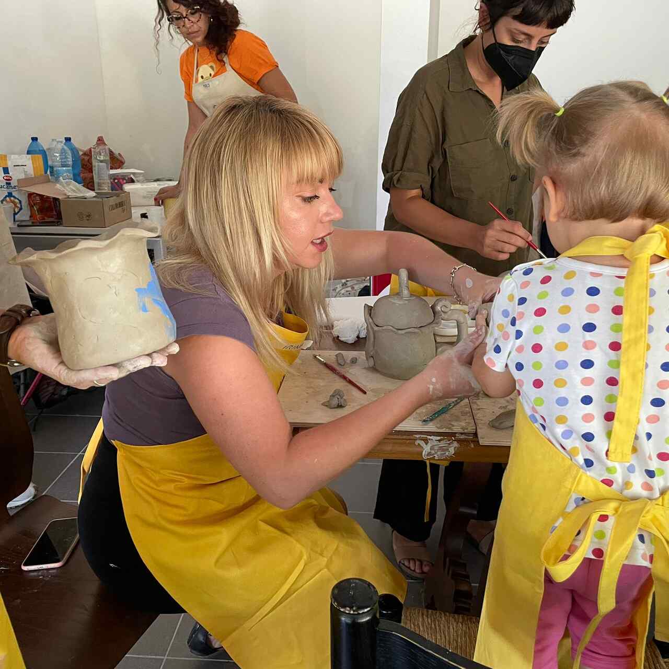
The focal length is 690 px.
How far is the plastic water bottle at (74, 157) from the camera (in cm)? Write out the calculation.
Edge pixels: (69, 136), (80, 183)
True size ≈ 27.7 cm
Apparent size = √((80 - 69)² + (183 - 136)²) = 48 px
Depth = focal length · true size / apparent size = 690 · 27.7 / 48 = 398.2 cm
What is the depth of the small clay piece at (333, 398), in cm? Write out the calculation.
Edge pixels: (322, 403), (347, 403)
True size ≈ 5.5 cm
Apparent size = 347 - 322 = 25 px
Depth = focal length · true size / apparent size = 690 · 5.5 / 25 = 151.8 cm
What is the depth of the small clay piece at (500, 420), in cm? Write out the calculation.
Edge pixels: (488, 424), (514, 417)
True size ≈ 5.6 cm
Apparent size = √((514 - 488)² + (424 - 417)²) = 27 px
Depth = focal length · true size / apparent size = 690 · 5.6 / 27 = 143.1 cm
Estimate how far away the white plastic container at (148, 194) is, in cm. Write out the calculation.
Edge pixels: (124, 186), (174, 184)
True size ≈ 30.4 cm
Apparent size = √((174 - 124)² + (186 - 184)²) = 50 px
Depth = focal length · true size / apparent size = 690 · 30.4 / 50 = 419.5 cm
